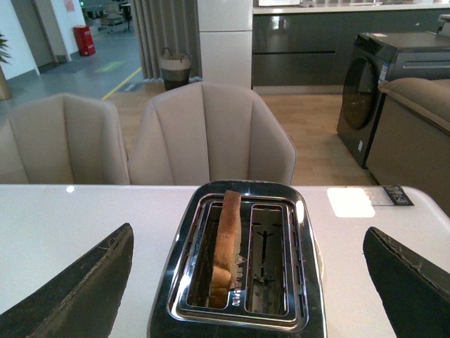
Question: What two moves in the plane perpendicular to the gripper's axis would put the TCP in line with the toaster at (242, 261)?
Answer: Right 8 mm, then down 141 mm.

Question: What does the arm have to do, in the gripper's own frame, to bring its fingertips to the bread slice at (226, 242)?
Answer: Left 7 mm, then down 117 mm, then forward 117 mm.

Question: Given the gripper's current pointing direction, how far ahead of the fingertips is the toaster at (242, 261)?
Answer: 116 mm.

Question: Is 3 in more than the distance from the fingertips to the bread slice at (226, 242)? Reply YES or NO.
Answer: NO.

